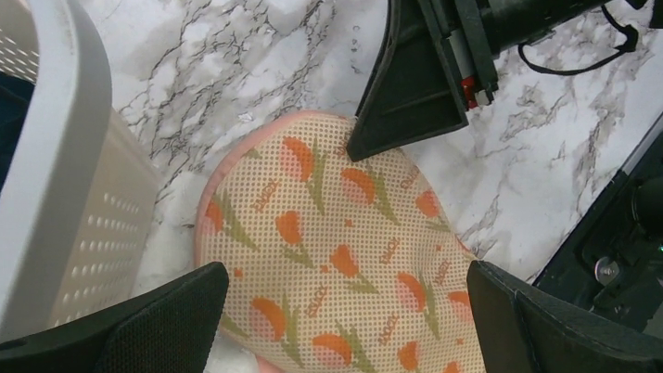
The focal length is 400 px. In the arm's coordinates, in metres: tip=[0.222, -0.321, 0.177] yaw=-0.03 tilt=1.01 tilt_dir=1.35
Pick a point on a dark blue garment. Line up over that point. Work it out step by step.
Dark blue garment: at (0, 93)
Going straight down, the gripper lands at: (298, 265)
Offset right in the image ≈ -0.152 m
Offset up in the image ≈ 0.084 m
Image right, in the arm's axes = (cos(yaw), sin(yaw)) = (cos(-0.03), sin(-0.03)) = (1.000, -0.030)
Image up, in the arm's axes = (-sin(yaw), cos(yaw)) = (0.030, 1.000)
Move = offset right · image right + offset up · image up = -0.152 · (1.000, -0.030) + 0.084 · (0.030, 1.000) = (-0.149, 0.089) m
New position = tip + move = (0.222, -0.321) + (-0.149, 0.089) = (0.073, -0.232) m
Length of the move = √((-0.149)² + 0.089²) = 0.174 m
Lined up already (within 0.02 m)? 0.174 ≥ 0.02, so no
